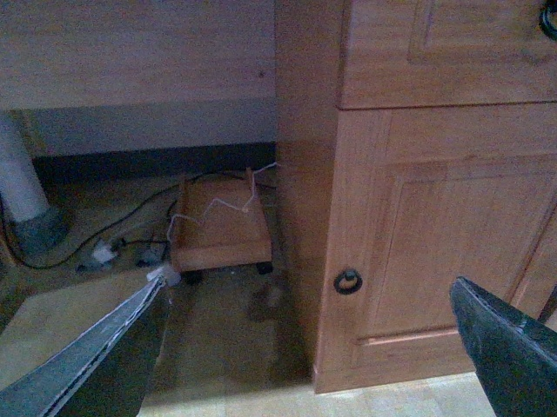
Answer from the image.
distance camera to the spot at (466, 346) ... 0.094 m
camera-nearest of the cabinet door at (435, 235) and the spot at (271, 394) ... the cabinet door at (435, 235)
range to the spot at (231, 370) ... 0.702 m
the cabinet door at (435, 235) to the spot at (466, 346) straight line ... 0.399 m
